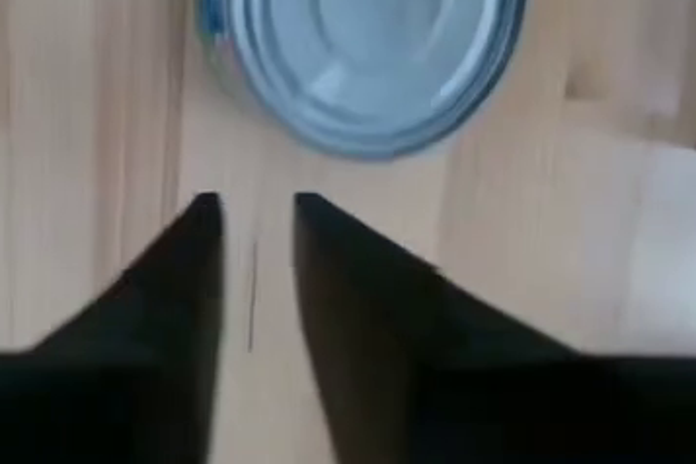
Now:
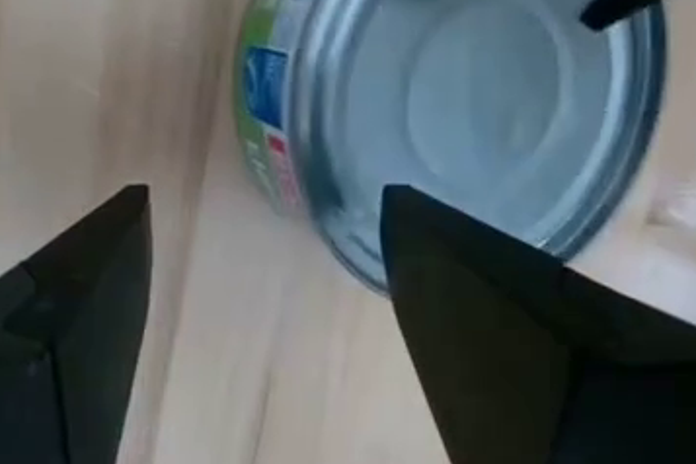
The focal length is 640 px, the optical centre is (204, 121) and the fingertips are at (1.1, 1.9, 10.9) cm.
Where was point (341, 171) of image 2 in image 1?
[275, 61]
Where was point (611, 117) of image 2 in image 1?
[490, 4]
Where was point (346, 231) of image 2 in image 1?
[290, 110]
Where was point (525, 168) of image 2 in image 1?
[422, 48]
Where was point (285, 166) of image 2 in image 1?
[232, 61]
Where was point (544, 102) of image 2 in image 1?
out of view
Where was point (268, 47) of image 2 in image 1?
out of view
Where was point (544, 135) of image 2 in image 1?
[435, 21]
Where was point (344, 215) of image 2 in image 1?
[285, 97]
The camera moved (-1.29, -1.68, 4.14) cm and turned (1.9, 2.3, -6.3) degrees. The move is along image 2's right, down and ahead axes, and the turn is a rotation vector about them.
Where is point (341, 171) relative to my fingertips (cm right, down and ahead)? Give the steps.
In image 1: (275, 61)
Lens distortion: small
With the camera's turn undone = (275, 61) rotated by (-1.9, -2.3, 6.3) degrees = (254, 89)
Parallax in x = 254 − 341 = -87 px
Pixels from centre = 254 − 204 = 50 px
Depth = (focal length × move right − pixels from centre × move ahead) ÷ parallax = (640 × (-1.29) − 50 × 4.14) ÷ (-87) = (-825.6 − 207) ÷ (-87) = -1032.6 ÷ (-87) = 11.9 cm
Right of the camera = (x − centre x) × depth ÷ focal length = (341 − 204) × 11.9 ÷ 640 = 2.5 cm
Down from the camera = (y − centre y) × depth ÷ focal length = (171 − 121) × 11.9 ÷ 640 = 0.9 cm
Offset = (right, down, depth) − fingertips = (2.5, 0.9, 11.9) − (1.1, 1.9, 10.9) = (1.4, -1.0, 1.0) cm
Would closing now pinch that exact spot? maybe
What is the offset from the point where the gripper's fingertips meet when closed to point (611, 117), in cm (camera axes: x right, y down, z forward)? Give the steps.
In image 1: (490, 4)
Lens distortion: small
With the camera's turn undone = (490, 4) rotated by (-1.9, -2.3, 6.3) degrees = (468, 57)
Parallax in x = 468 − 611 = -143 px
Pixels from centre = 468 − 204 = 264 px
Depth = (focal length × move right − pixels from centre × move ahead) ÷ parallax = (640 × (-1.29) − 264 × 4.14) ÷ (-143) = (-825.6 − 1092.96) ÷ (-143) = -1918.56 ÷ (-143) = 13.4 cm
Right of the camera = (x − centre x) × depth ÷ focal length = (611 − 204) × 13.4 ÷ 640 = 8.5 cm
Down from the camera = (y − centre y) × depth ÷ focal length = (117 − 121) × 13.4 ÷ 640 = -0.1 cm
Offset = (right, down, depth) − fingertips = (8.5, -0.1, 13.4) − (1.1, 1.9, 10.9) = (7.4, -2.0, 2.5) cm
Would closing now pinch that exact spot? no
